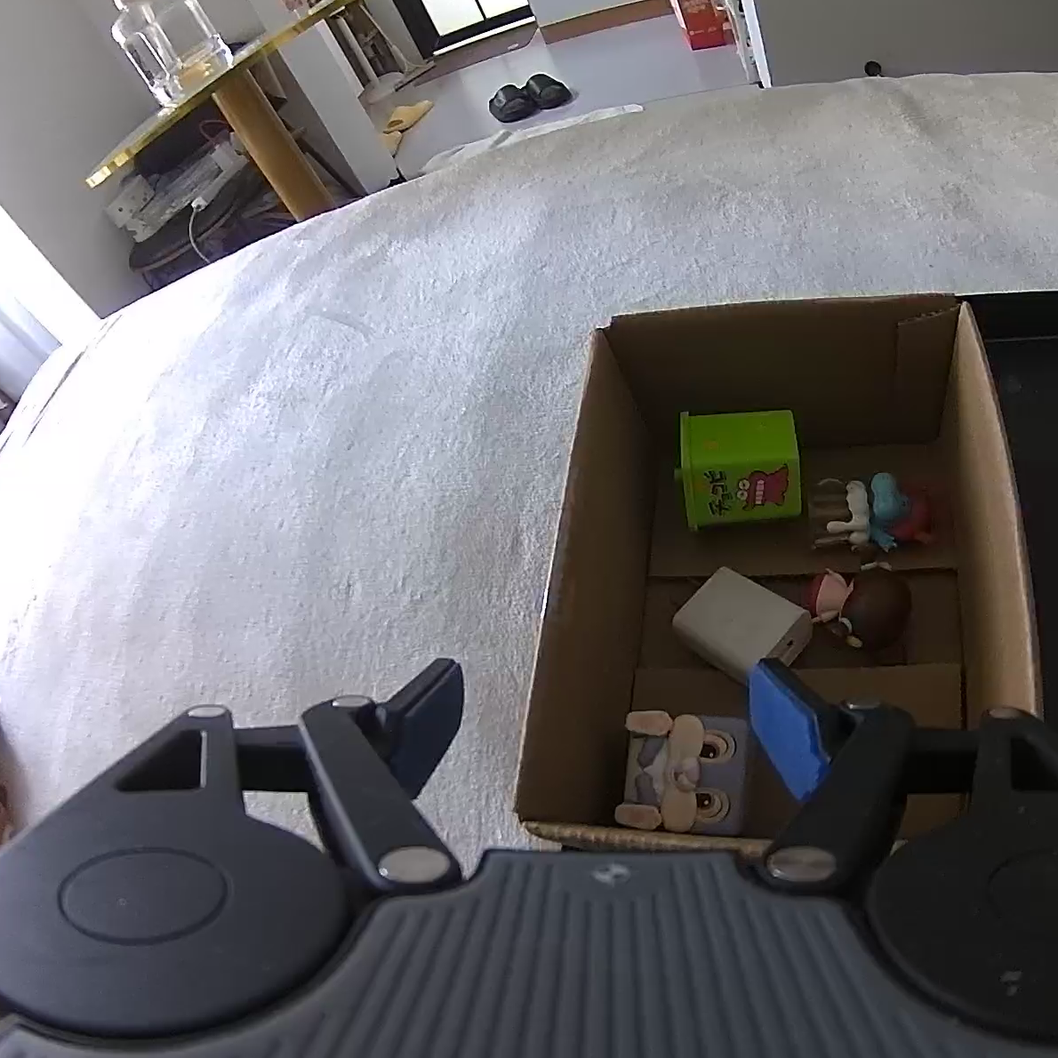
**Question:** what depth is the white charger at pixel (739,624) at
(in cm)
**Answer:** 25.6

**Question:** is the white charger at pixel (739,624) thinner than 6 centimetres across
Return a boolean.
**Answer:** True

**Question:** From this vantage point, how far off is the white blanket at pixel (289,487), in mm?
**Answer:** 435

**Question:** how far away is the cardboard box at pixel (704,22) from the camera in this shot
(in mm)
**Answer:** 1621

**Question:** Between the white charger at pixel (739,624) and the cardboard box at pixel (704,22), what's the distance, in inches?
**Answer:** 82.7

